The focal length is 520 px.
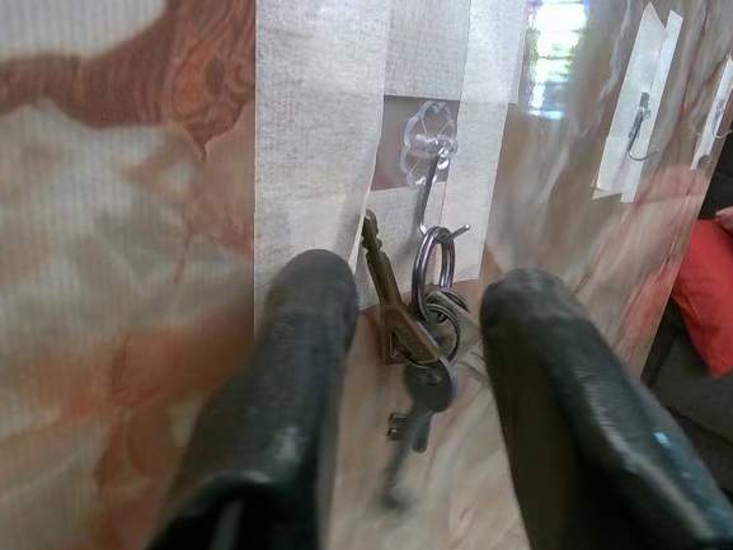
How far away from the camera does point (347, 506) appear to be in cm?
16.5

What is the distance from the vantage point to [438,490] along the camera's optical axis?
22.8cm

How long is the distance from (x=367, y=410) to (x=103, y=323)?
0.086 metres

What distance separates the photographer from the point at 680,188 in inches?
18.10

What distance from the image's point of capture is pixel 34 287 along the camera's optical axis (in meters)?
0.078

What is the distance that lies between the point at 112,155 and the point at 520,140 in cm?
13.5

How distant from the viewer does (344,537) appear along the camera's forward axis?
0.561ft

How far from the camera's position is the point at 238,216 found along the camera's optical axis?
0.099 m

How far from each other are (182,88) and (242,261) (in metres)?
0.034

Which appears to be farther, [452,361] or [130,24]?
[452,361]

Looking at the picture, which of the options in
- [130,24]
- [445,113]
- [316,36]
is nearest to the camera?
[130,24]

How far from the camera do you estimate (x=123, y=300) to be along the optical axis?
0.290ft

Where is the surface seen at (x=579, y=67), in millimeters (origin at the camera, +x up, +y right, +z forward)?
(80, 82, 194)

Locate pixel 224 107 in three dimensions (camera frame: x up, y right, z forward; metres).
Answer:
(0.029, -0.025, 0.089)

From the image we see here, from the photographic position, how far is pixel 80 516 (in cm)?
9.7

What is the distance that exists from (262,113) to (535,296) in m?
0.059

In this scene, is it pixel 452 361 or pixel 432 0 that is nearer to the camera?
pixel 432 0

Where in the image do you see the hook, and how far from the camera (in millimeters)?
(431, 182), 142 millimeters
